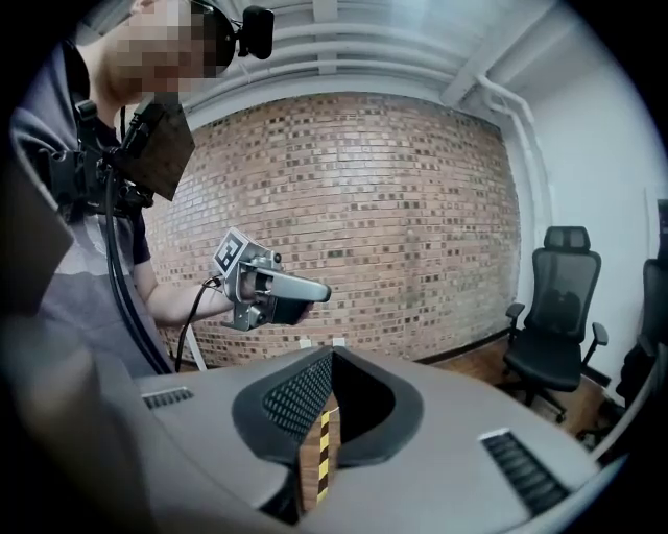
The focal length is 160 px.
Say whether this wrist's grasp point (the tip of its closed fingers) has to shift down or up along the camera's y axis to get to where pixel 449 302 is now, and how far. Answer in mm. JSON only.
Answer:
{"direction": "down", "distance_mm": 241}

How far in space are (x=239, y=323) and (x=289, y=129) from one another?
1.278 metres

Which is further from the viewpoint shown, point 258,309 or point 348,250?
point 348,250

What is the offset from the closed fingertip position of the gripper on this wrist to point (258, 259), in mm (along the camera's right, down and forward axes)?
(-103, -62, 105)

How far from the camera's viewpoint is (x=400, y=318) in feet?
3.486

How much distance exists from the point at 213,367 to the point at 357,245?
1.708 metres

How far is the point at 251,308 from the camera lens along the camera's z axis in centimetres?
19.6

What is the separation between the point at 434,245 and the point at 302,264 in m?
0.932

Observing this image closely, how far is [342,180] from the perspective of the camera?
94.7 cm

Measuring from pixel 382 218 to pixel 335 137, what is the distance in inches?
25.92

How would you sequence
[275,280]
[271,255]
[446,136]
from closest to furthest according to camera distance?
[275,280]
[271,255]
[446,136]

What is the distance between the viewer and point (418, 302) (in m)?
1.050

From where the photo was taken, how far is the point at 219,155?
0.904 meters

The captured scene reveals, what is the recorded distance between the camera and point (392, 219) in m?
0.980

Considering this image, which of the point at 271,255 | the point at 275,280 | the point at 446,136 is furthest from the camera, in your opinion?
the point at 446,136

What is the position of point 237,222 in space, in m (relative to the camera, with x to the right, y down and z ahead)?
(-0.679, -0.300, 0.974)

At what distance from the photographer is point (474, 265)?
40.22 inches

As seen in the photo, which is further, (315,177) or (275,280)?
(315,177)

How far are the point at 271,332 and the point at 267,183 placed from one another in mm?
1062

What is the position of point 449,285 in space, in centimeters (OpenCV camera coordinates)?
(87.1, 15.0, 103.8)

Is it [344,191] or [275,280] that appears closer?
[275,280]

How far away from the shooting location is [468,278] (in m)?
1.034

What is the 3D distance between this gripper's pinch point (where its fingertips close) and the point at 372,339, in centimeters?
112.7

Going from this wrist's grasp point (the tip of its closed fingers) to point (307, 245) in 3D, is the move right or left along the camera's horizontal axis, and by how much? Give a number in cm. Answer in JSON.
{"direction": "left", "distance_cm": 17.0}

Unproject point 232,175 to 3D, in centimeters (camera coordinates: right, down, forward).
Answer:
(-74.5, -65.3, 93.0)

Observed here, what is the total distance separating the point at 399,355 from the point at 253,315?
127.6 centimetres

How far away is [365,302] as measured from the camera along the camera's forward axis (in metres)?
1.046
